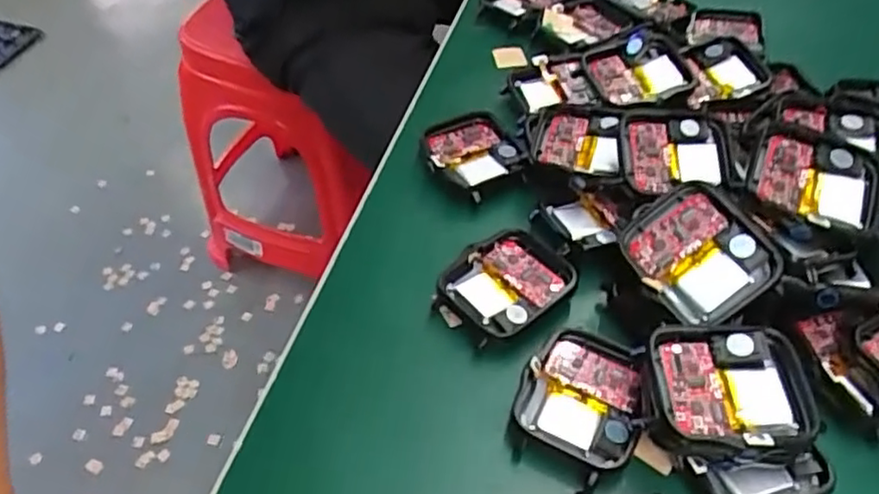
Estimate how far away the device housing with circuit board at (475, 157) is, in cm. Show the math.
Edges: (432, 172), (507, 133)
Real size ≈ 3.5 cm
Size in the image = √((507 - 432)² + (172 - 133)²) = 85 px
Focal length ≈ 670 px
Distance = focal length × real size / size in the image = 670 × 3.5 / 85 = 27.6 cm
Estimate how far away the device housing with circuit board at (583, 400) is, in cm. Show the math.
Edges: (518, 383), (639, 431)
Real size ≈ 4.0 cm
Size in the image = √((639 - 518)² + (431 - 383)²) = 130 px
Distance = focal length × real size / size in the image = 670 × 4.0 / 130 = 20.6 cm
